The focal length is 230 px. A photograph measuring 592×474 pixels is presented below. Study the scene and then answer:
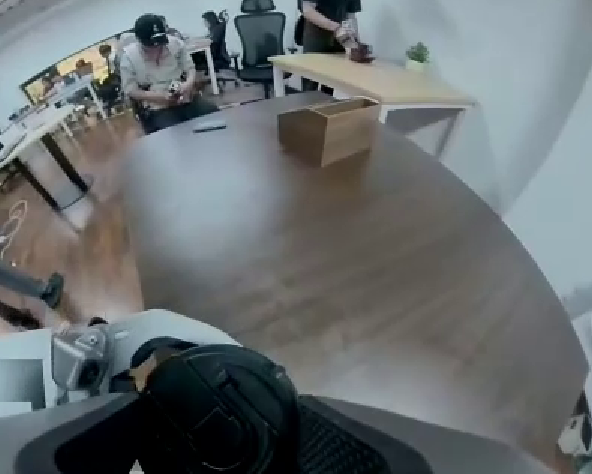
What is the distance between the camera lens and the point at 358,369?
264 millimetres

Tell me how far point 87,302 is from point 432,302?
59.81 inches

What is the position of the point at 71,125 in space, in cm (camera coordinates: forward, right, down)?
(290.7, -406.0, -253.4)

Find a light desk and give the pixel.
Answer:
(373, 77)

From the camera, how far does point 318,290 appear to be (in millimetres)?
329

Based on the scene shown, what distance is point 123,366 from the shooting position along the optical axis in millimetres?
102

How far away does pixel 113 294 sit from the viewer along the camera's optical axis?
94.4 centimetres

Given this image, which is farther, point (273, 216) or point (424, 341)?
point (273, 216)

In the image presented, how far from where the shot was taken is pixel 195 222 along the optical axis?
388 millimetres

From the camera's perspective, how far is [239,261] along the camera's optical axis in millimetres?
344

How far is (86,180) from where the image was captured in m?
1.622

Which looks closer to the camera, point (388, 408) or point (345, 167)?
point (388, 408)

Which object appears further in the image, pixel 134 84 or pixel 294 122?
pixel 134 84

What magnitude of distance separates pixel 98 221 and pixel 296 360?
5.970 ft

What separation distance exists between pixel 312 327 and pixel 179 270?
22.2 cm

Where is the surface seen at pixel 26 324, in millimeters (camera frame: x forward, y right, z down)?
(672, -1650, 470)

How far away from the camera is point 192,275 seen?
0.319m

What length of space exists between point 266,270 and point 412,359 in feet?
0.801
